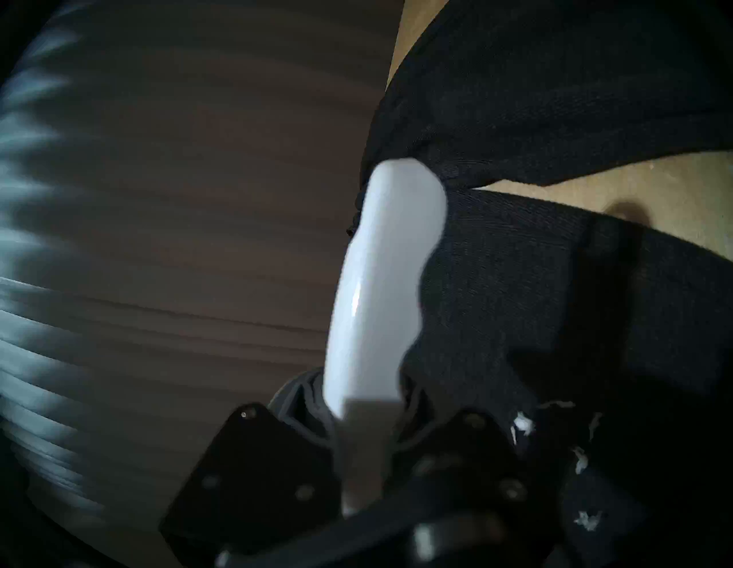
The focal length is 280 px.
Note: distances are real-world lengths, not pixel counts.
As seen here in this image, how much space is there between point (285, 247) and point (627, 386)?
3.682 ft

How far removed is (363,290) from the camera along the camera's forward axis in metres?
0.08

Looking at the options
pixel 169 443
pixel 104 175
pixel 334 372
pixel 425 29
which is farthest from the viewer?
pixel 169 443

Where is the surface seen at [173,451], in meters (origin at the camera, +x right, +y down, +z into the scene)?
(-0.939, 0.850, 1.205)

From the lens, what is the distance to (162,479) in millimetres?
1236

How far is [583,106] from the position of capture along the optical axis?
0.278ft

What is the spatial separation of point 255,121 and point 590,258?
3.706 ft

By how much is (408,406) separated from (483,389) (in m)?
0.08

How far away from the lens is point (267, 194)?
1045 millimetres

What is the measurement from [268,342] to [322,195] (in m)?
0.65

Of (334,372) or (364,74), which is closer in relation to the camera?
(334,372)

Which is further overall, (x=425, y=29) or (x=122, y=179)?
(x=122, y=179)

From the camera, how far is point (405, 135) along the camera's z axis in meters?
0.29

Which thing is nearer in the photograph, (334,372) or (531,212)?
(334,372)

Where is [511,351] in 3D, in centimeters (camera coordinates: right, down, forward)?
(7.5, 3.6, 13.5)

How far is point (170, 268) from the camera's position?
1.02m

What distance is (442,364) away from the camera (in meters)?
0.19

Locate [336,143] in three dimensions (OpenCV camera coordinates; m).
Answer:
(-0.099, -0.529, 1.039)

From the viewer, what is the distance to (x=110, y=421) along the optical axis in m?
1.09

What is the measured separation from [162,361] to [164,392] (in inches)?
6.40

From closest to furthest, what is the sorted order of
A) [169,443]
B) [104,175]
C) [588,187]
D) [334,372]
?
[334,372] → [588,187] → [104,175] → [169,443]

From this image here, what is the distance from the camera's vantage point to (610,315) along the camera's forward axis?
90 millimetres
